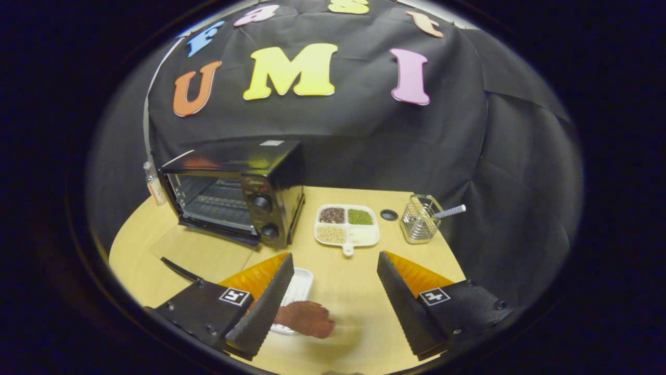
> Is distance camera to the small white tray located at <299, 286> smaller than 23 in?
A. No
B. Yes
B. Yes
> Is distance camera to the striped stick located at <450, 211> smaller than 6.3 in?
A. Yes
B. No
B. No
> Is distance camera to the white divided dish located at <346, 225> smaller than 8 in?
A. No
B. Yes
A. No
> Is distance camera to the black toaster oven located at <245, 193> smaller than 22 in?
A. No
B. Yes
B. Yes
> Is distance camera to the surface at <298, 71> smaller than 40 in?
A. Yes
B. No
A. Yes
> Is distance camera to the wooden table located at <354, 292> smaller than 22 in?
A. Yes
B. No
A. Yes
